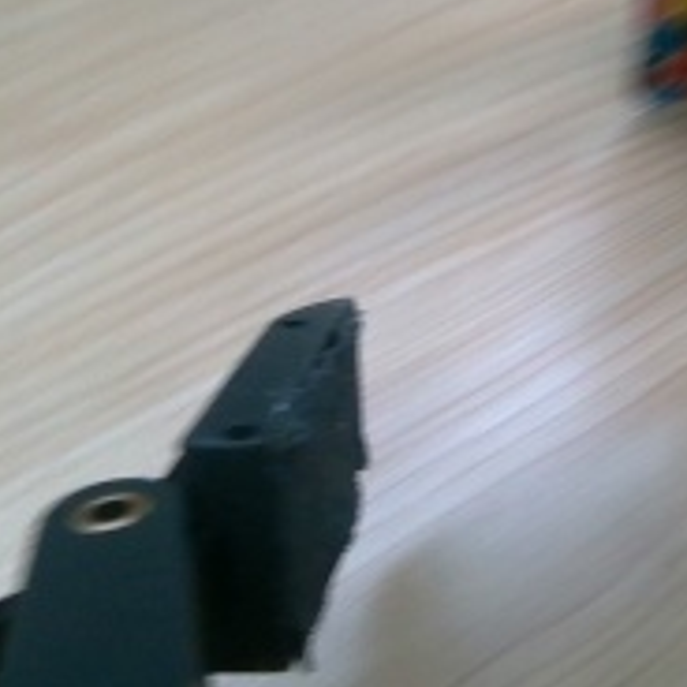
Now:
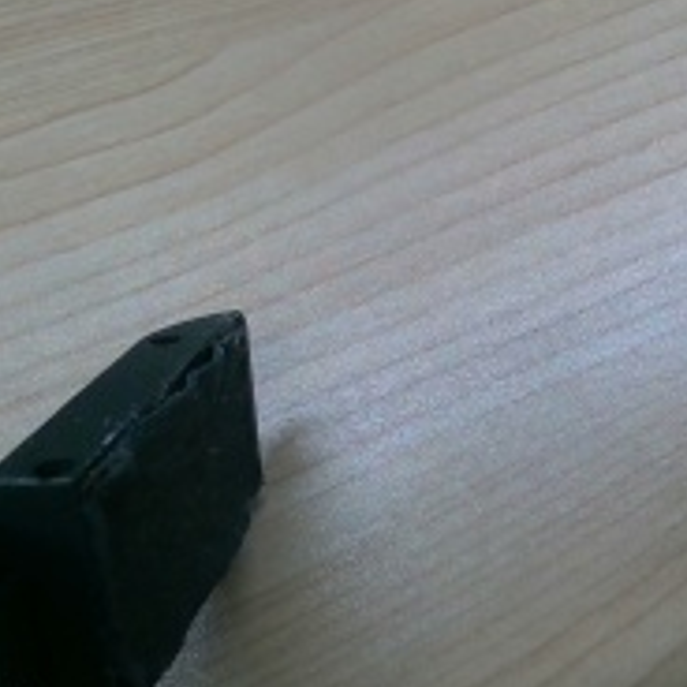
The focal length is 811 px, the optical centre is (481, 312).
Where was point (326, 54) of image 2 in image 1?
[5, 202]
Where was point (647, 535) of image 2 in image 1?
hidden
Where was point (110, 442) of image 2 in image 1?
on the gripper
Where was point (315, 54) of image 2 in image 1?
out of view
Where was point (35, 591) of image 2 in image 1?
on the gripper
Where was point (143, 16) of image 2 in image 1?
out of view
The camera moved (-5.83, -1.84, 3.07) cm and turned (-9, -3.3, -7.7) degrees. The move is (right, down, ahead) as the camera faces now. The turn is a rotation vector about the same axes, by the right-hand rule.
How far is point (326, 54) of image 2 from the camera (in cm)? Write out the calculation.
In image 1: (5, 202)
Lens distortion: small
With the camera's turn undone = (5, 202) rotated by (9, 3.3, 7.7) degrees = (76, 13)
Parallax in x = 76 - 326 = -250 px
Pixels from centre = 76 - 481 = -405 px
Depth = (focal length · move right - pixels from centre · move ahead) / parallax = (811 · (-5.83) - (-405) · 3.07) / (-250) = (-4728.13 - (-1243.35)) / (-250) = -3484.78 / (-250) = 13.9 cm
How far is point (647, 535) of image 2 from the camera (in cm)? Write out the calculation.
In image 1: hidden, so can't triangulate
Depth by eye ≈ 9.8 cm
